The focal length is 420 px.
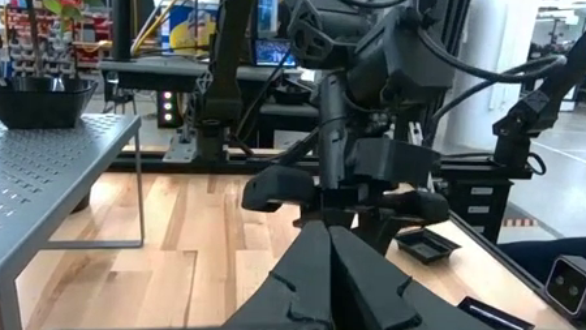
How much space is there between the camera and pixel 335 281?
0.283 ft

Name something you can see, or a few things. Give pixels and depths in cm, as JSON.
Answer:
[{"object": "table", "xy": [180, 283], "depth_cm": 45.9}]

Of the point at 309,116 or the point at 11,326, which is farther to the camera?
the point at 309,116

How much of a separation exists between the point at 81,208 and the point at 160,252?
181 mm

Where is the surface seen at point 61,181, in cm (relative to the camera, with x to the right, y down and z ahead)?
(-15.2, 1.1, 27.7)

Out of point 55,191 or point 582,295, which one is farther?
point 582,295

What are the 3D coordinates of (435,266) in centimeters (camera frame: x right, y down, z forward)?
(17.5, 12.5, 51.4)

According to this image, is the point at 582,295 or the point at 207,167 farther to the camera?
the point at 207,167

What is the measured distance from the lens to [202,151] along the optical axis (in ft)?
2.604

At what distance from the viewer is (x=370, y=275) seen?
7.7 cm

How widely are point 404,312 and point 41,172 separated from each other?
29.7cm

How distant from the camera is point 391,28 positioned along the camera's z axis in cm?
30.8

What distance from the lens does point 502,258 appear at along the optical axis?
0.535 meters

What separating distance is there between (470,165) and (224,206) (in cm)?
47.9

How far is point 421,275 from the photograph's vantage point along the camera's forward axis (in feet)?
1.622

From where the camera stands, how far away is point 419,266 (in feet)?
1.682

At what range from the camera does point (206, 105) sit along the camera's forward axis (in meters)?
0.740

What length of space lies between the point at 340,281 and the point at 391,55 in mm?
248
